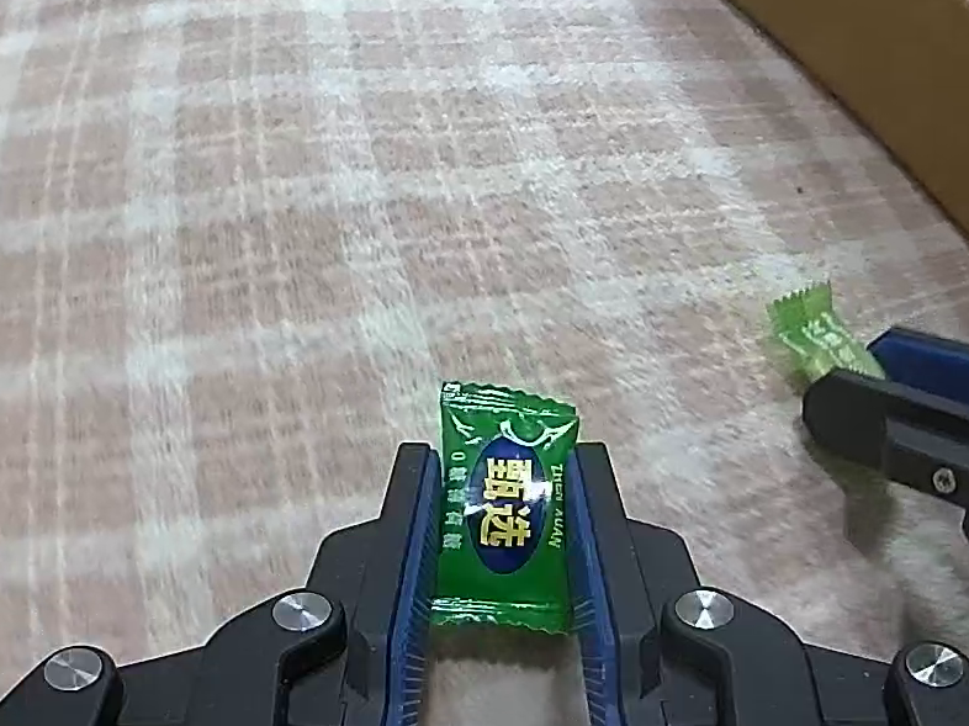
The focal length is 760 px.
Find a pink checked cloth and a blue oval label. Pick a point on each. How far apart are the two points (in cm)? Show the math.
Pink checked cloth: pixel (12, 322), depth ≈ 13.4 cm
Blue oval label: pixel (506, 499), depth ≈ 11.6 cm
Gap in the image plane ≈ 10.5 cm
Depth gap = 13.4 - 11.6 = 1.8 cm
Distance = √(gap in the image plane² + depth gap²) = √(10.5² + 1.8²) = 10.7 cm
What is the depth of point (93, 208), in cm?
15.4
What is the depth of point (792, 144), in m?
0.213
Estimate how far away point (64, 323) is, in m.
0.136
